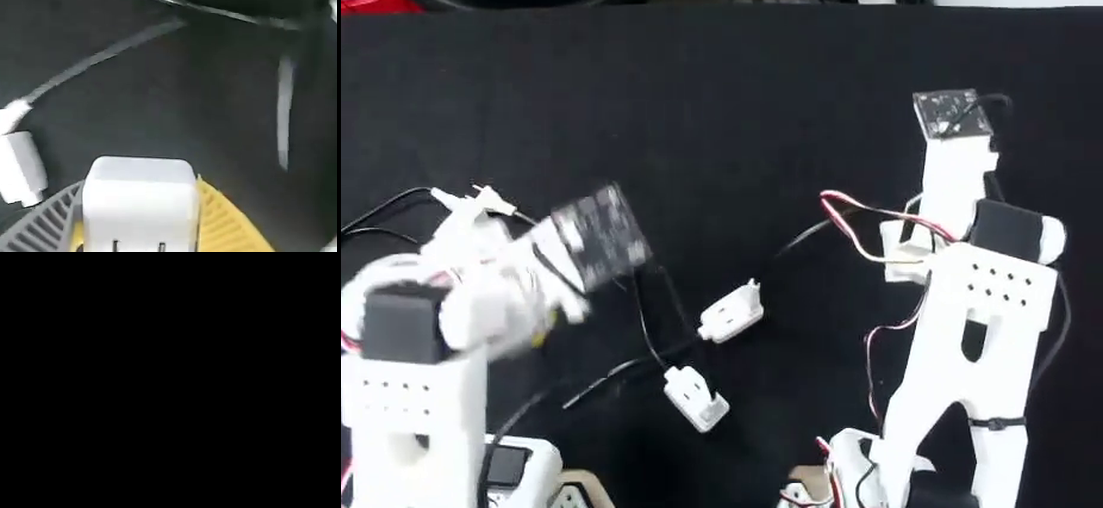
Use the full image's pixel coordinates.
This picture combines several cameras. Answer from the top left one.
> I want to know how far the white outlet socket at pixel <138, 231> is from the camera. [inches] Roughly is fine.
approx. 5 inches
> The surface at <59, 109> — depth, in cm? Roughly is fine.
approx. 30 centimeters
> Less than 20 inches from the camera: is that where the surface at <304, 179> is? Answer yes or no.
yes
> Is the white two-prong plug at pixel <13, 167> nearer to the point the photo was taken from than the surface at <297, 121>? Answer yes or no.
no
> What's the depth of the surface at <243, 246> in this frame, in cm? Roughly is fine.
approx. 10 centimeters
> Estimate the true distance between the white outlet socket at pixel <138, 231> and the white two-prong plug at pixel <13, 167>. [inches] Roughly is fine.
approx. 8 inches
